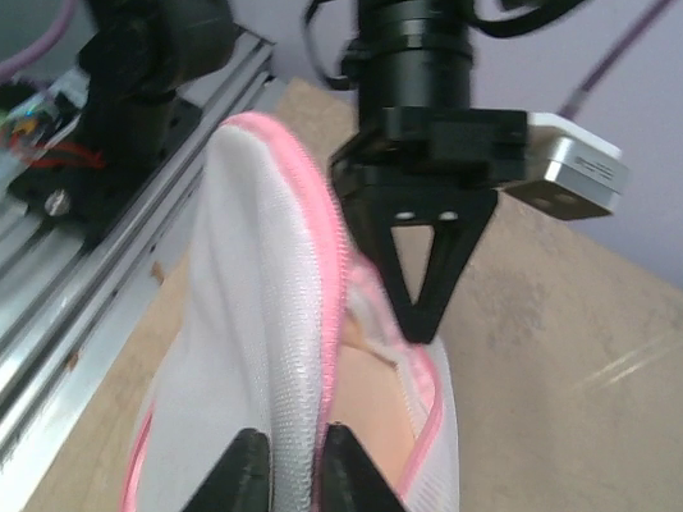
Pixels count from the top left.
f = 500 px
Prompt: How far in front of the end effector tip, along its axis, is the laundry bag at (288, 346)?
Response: 0.6 centimetres.

